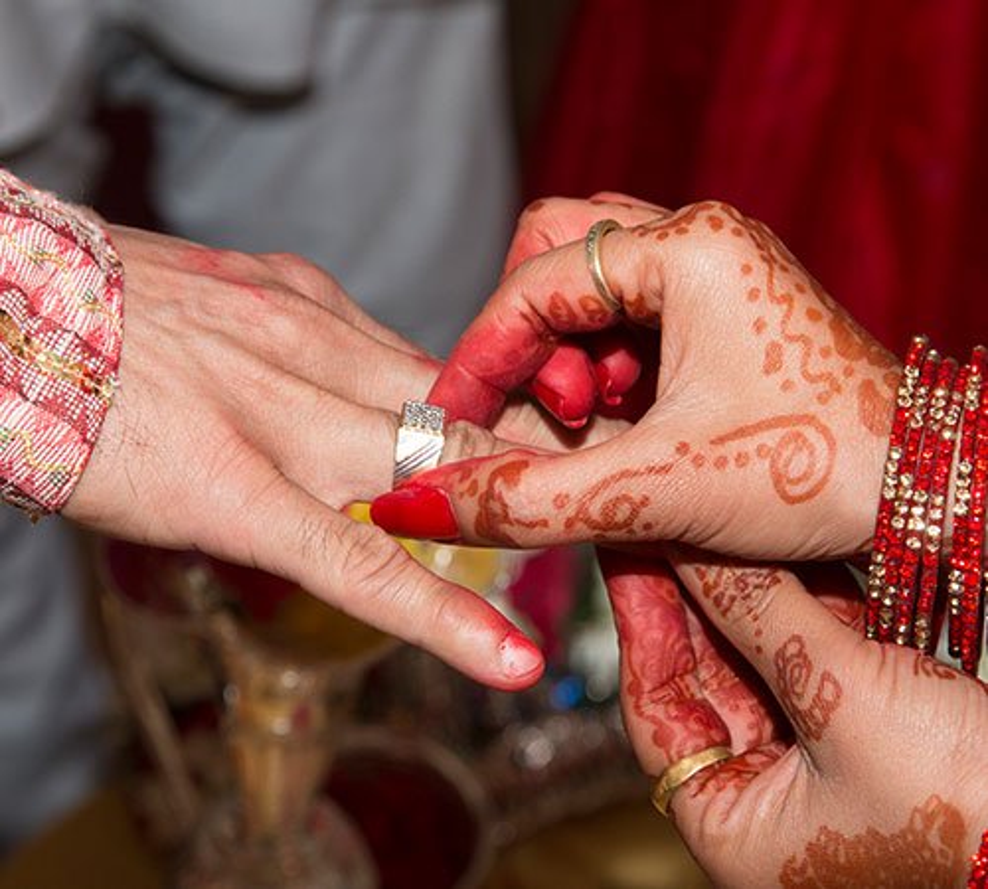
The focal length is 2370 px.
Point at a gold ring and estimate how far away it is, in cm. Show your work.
Location: (595, 259)
Edge pixels: (597, 222), (607, 307)
Size in the image = √((607 − 597)² + (307 − 222)²) = 86 px
True size ≈ 1.9 cm
Distance from the camera = focal length × true size ÷ size in the image = 2370 × 1.9 ÷ 86 = 52.4 cm
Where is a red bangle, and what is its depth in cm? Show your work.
Location: (890, 483)
Edge pixels: (870, 637), (917, 336)
Size in the image = √((917 − 870)² + (637 − 336)²) = 305 px
True size ≈ 6.5 cm
Distance from the camera = focal length × true size ÷ size in the image = 2370 × 6.5 ÷ 305 = 50.5 cm
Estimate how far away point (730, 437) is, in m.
0.51
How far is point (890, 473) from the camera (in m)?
0.51
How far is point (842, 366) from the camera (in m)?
0.52
